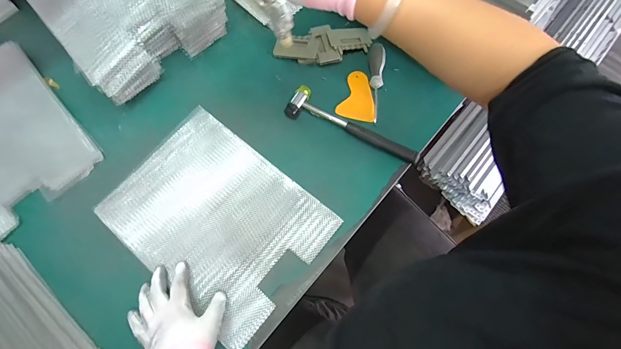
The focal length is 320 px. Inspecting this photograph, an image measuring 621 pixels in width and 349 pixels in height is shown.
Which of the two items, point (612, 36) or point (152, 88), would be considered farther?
point (612, 36)

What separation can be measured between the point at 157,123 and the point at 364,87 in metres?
0.387

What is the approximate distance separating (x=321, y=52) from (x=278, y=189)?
11.00 inches

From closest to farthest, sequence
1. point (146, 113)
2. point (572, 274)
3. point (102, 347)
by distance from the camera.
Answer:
point (572, 274) < point (102, 347) < point (146, 113)

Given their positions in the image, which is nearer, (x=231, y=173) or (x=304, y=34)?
(x=231, y=173)

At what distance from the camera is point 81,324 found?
0.466 m

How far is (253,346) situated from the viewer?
1.485ft

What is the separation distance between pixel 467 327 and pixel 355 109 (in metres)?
0.421

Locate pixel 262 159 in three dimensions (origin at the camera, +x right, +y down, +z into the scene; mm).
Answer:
(-82, -26, 546)

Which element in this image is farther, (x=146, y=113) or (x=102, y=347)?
(x=146, y=113)

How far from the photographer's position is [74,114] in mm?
582

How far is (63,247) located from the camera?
0.502m

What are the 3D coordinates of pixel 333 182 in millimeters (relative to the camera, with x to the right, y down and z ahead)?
(39, 13, 540)

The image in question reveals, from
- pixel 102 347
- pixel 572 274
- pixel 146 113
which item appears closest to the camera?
pixel 572 274

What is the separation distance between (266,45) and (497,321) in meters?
0.589

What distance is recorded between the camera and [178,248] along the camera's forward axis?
50.4cm

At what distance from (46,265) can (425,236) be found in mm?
657

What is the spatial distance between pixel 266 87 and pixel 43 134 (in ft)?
1.291

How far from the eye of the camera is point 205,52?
629 millimetres

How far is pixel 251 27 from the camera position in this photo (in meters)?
0.646

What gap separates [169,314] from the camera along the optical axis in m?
0.428

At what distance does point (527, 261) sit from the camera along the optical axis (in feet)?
0.806

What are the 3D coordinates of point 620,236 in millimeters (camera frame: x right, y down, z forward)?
(191, 38, 196)
